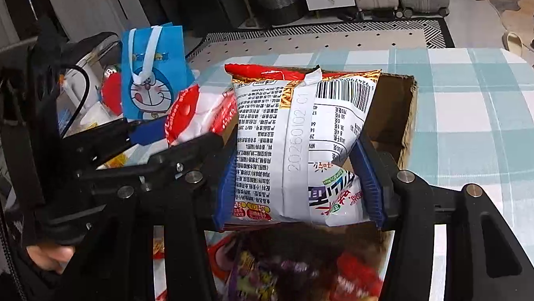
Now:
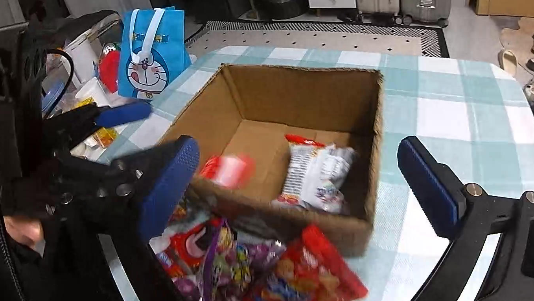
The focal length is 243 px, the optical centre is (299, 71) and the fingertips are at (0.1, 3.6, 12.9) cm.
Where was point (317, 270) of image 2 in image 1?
[354, 293]
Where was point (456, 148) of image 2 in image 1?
[478, 140]
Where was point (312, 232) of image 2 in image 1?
[347, 259]
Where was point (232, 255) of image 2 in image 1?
[255, 277]
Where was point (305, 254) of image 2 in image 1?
[341, 281]
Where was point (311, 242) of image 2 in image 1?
[347, 269]
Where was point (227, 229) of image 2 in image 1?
[247, 252]
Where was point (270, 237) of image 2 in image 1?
[299, 260]
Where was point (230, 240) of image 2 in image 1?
[251, 262]
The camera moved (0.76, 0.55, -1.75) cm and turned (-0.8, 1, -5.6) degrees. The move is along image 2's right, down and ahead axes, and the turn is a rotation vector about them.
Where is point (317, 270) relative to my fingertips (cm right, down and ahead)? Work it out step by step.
In image 1: (354, 293)
Lens distortion: too large to triangulate
Estimated depth ≈ 12.5 cm
Right of the camera ≈ 1.3 cm
Down from the camera ≈ 13.6 cm
Offset = (right, down, depth) − fingertips = (1.3, 13.6, 12.5) − (0.1, 3.6, 12.9) = (1.2, 10.0, -0.4) cm
Would the fingertips close on that exact spot? no
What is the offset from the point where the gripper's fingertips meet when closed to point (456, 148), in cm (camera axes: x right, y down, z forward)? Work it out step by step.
In image 1: (478, 140)
Lens distortion: too large to triangulate
Estimated depth ≈ 27.0 cm
Right of the camera ≈ 21.6 cm
Down from the camera ≈ 10.6 cm
Offset = (right, down, depth) − fingertips = (21.6, 10.6, 27.0) − (0.1, 3.6, 12.9) = (21.5, 7.0, 14.1) cm
Would the fingertips close on that exact spot? no
